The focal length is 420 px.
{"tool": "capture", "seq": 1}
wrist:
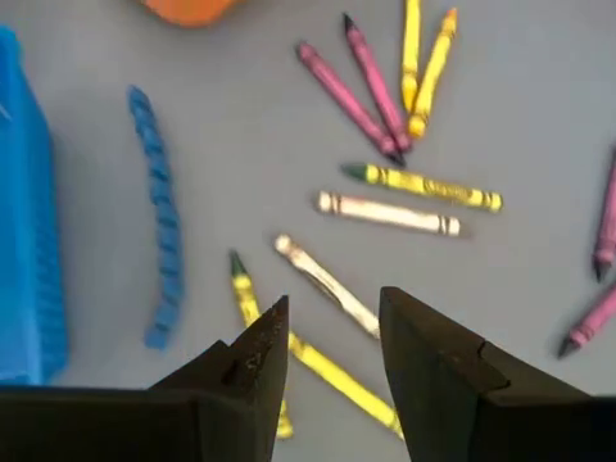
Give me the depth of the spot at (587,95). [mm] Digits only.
271
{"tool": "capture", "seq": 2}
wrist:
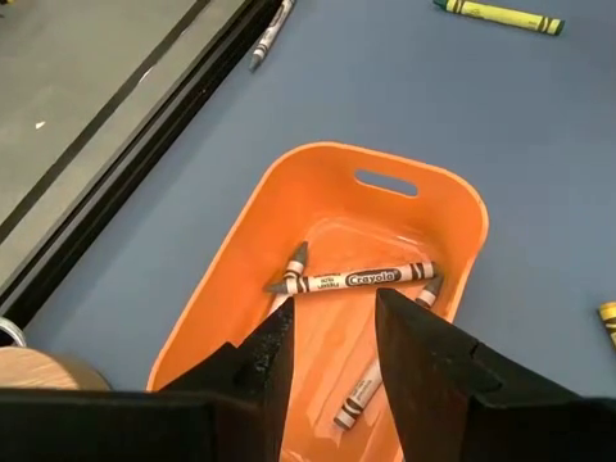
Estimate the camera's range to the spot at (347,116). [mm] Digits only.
288
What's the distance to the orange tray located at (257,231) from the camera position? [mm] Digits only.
207
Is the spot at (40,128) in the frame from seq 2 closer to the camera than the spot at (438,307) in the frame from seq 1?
no
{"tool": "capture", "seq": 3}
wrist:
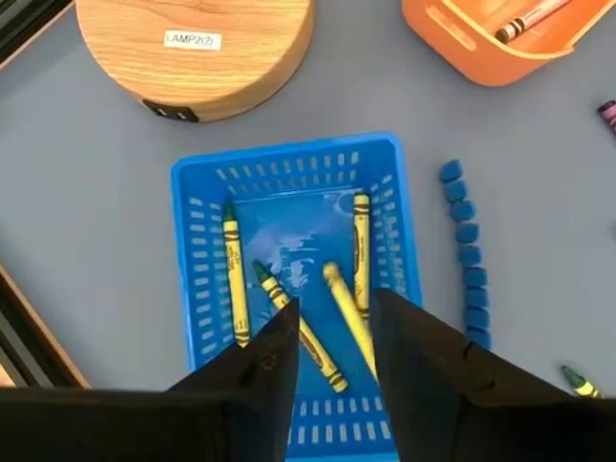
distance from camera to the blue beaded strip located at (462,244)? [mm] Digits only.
250
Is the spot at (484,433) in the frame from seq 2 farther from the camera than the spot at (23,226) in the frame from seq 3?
no
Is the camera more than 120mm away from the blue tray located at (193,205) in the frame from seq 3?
yes
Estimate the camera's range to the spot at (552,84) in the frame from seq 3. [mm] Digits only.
253
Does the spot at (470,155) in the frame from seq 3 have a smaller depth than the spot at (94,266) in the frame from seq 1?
no
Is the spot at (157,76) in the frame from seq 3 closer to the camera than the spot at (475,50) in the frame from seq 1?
yes
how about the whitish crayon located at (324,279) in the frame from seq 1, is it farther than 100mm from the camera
yes
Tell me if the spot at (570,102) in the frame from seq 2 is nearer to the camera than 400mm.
yes
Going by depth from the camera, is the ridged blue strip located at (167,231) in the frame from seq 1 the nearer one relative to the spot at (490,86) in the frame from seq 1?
yes
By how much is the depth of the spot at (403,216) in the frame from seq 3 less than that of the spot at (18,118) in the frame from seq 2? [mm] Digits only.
1525
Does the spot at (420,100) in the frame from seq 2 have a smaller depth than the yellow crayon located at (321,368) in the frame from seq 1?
no
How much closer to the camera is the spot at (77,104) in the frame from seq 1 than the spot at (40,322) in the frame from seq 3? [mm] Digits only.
43
